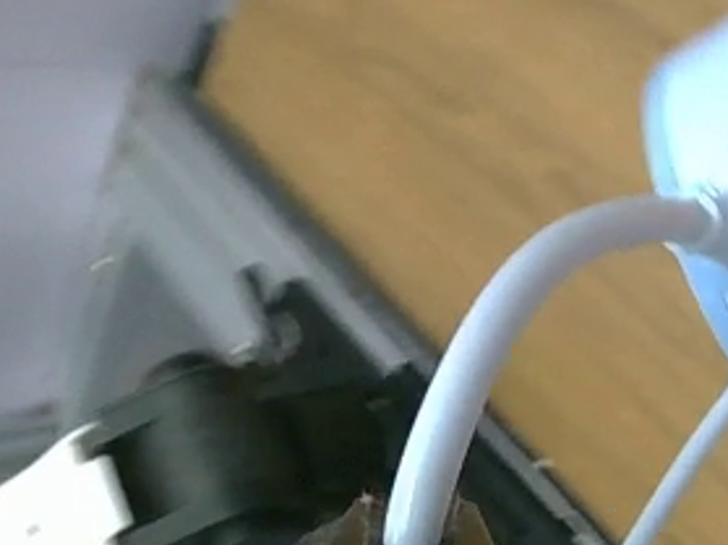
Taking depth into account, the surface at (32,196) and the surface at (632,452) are 43.0 centimetres apart.
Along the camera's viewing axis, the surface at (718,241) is 16.7 centimetres out.
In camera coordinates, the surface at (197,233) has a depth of 63.5 centimetres.
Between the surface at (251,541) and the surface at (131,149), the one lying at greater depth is the surface at (131,149).
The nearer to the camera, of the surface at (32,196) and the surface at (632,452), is the surface at (632,452).
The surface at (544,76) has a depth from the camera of 44.3 centimetres.
